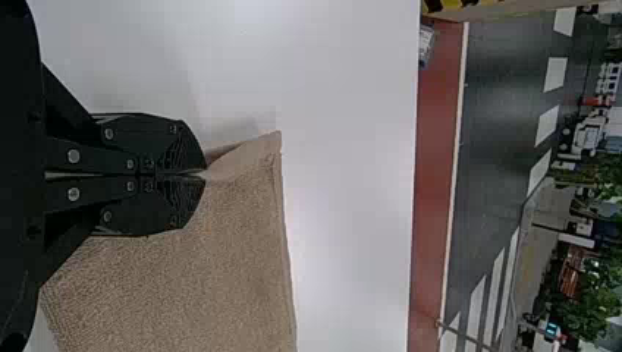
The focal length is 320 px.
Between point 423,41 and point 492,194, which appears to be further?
point 492,194

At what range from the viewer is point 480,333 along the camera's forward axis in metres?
4.819

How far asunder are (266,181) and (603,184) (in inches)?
348.88

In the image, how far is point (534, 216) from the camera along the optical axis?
603.5 centimetres

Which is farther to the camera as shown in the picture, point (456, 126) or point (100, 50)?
point (456, 126)

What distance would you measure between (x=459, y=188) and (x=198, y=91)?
127.32 inches

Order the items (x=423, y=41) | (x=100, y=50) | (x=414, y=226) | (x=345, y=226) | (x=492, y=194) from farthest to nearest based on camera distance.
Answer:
(x=492, y=194), (x=414, y=226), (x=423, y=41), (x=345, y=226), (x=100, y=50)

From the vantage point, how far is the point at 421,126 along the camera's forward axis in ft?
7.453

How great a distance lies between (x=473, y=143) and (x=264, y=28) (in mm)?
3296

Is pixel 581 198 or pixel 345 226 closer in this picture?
pixel 345 226

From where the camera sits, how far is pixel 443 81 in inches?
94.74

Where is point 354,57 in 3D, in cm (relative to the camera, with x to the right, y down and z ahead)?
(4.6, -12.4, 33.6)

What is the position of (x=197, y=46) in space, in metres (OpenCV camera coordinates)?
(-0.081, -0.092, 0.225)

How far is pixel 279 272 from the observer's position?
0.987ft

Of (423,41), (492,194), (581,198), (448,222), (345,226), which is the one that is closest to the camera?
(345,226)

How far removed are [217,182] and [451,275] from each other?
3642 mm

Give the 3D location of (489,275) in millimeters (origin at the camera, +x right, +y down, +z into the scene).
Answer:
(2594, 1464, 4596)

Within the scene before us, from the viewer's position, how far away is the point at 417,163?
7.633 ft

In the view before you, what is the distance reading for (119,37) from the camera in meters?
0.193

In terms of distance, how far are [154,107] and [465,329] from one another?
4973 millimetres

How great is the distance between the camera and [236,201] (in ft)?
0.847

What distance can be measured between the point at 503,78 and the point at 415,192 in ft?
6.855

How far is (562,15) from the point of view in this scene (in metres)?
5.173
